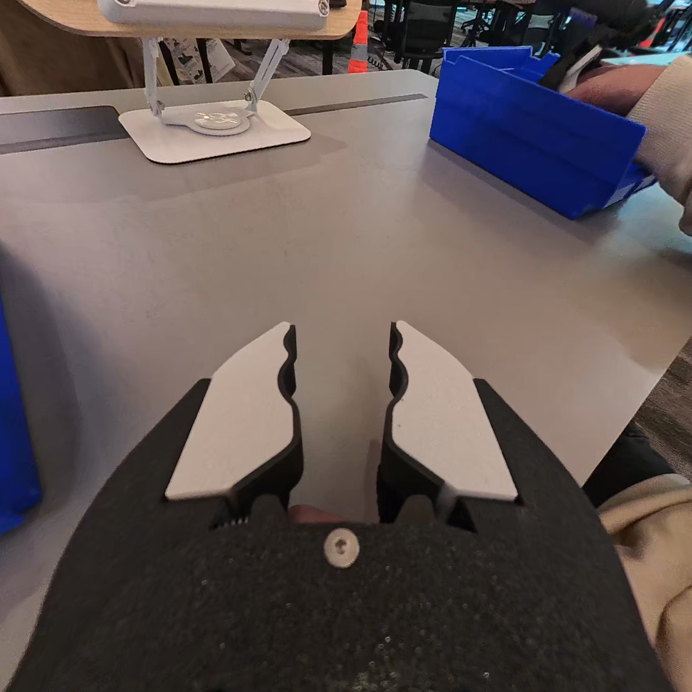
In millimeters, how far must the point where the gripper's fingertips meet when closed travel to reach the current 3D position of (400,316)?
111

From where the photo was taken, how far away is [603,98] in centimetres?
32.5

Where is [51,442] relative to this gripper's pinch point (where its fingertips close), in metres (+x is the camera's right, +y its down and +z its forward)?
(-0.162, 0.063, 0.018)

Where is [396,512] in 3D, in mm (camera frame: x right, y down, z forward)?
(28, 91, 159)

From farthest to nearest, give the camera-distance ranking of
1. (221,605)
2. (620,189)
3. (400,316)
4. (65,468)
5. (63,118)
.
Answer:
(63,118)
(620,189)
(400,316)
(65,468)
(221,605)

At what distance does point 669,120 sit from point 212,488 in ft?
1.61

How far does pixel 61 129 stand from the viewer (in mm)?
367

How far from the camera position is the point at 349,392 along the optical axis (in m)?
0.20

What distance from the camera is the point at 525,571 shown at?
4.6 centimetres

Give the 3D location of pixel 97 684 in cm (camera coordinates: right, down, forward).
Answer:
(-3.1, 4.2, 3.6)

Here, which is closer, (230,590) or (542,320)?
(230,590)

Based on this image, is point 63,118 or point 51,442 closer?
point 51,442

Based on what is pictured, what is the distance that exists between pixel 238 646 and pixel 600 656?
0.158 ft

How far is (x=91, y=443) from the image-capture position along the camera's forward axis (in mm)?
163

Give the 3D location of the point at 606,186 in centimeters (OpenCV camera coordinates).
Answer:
(28.8, -17.7, 32.1)

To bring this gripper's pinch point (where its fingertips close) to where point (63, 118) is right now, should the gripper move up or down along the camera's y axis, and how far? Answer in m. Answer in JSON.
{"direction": "up", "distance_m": 0.293}

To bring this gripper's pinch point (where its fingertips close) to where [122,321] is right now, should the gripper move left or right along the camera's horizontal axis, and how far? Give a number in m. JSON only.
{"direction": "left", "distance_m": 0.162}

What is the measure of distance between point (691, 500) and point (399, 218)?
39.7cm

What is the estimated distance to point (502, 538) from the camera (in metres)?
0.05

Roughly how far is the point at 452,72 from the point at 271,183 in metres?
0.30

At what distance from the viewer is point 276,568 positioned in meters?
0.05

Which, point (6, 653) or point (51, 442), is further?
point (51, 442)

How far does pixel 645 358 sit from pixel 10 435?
427 mm

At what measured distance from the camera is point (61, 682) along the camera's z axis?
37 mm

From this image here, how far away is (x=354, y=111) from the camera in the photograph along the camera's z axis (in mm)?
512

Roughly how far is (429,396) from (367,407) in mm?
111

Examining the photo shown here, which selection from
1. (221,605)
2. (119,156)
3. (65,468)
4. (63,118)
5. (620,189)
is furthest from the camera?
(63,118)
